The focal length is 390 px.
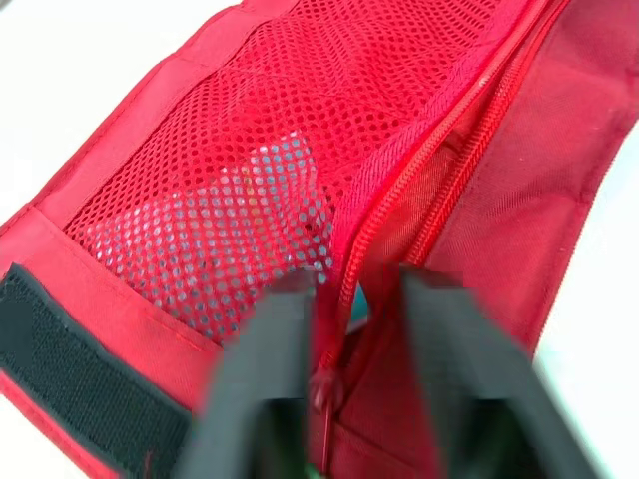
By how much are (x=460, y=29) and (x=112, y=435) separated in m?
0.17

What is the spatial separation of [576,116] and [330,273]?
0.293 feet

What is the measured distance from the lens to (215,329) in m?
0.10

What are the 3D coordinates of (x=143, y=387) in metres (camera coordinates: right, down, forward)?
(-0.046, 0.038, 0.100)

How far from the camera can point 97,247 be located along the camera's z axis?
4.98 inches

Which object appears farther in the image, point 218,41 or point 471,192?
point 218,41

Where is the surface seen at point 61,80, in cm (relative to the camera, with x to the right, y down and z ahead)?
(-14.6, -9.0, 21.7)

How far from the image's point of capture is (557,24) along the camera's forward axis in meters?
0.13

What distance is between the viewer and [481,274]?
101mm

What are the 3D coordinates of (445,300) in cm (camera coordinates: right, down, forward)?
(2.4, 1.2, 7.5)

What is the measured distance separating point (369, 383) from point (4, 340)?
0.11 meters

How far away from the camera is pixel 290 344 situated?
2.63 inches

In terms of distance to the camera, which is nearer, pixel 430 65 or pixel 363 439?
pixel 363 439

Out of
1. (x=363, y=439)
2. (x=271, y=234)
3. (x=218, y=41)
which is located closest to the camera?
(x=363, y=439)

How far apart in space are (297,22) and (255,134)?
0.07m

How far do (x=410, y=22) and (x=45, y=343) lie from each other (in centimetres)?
16.9

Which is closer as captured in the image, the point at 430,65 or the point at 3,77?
the point at 430,65

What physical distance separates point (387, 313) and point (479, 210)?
0.134ft

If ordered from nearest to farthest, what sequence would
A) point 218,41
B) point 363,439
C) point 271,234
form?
1. point 363,439
2. point 271,234
3. point 218,41

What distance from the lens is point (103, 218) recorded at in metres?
0.13

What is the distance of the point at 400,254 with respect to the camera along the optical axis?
10.4 centimetres

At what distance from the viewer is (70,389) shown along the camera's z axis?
10.4 cm

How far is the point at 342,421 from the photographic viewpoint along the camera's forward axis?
88mm
